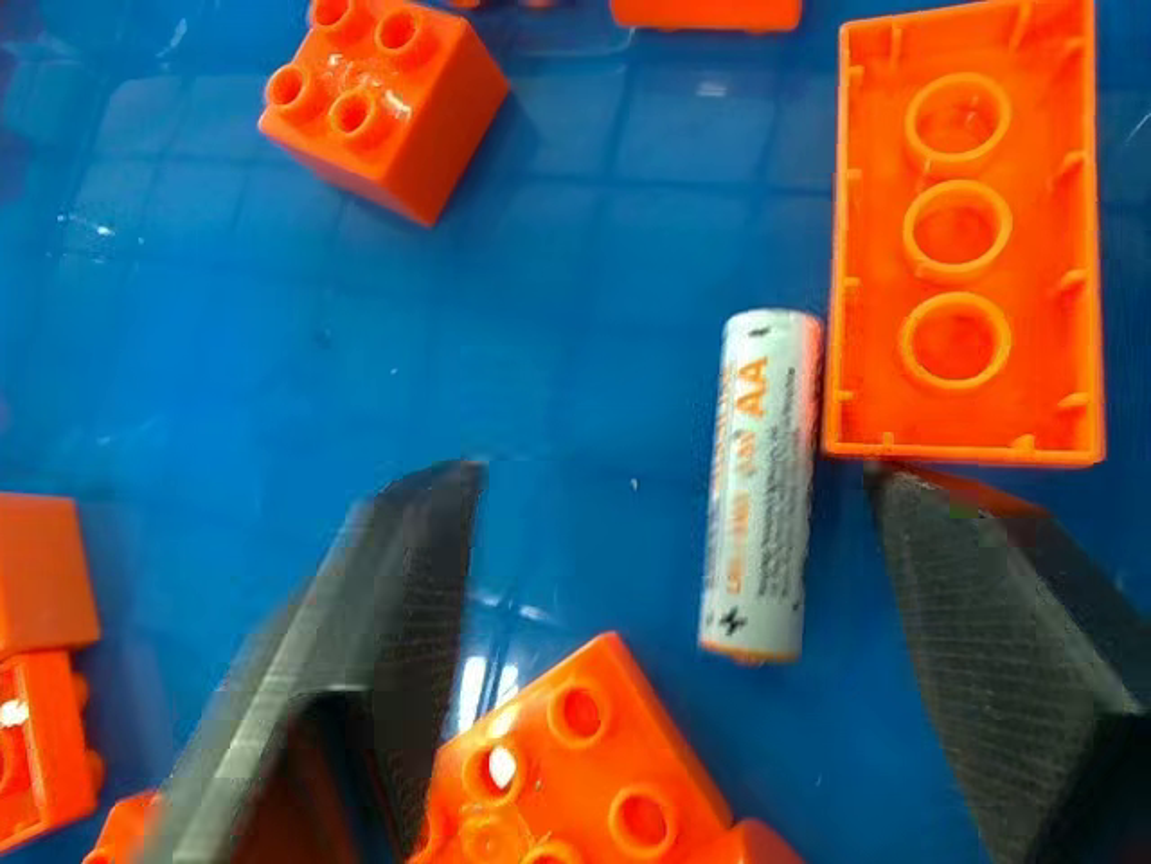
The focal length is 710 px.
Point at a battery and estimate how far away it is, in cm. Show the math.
Pixel: (759, 483)
Edges: (747, 663), (775, 308)
Size in pixels = √((775 − 747)² + (663 − 308)²) = 356 px
Actual size ≈ 5.0 cm
Distance from the camera = focal length × actual size ÷ size in pixels = 710 × 5.0 ÷ 356 = 10.0 cm
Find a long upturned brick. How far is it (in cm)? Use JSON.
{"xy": [966, 234], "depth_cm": 9.3}
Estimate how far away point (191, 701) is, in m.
0.143
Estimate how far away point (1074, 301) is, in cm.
8.4
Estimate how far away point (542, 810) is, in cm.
10.0
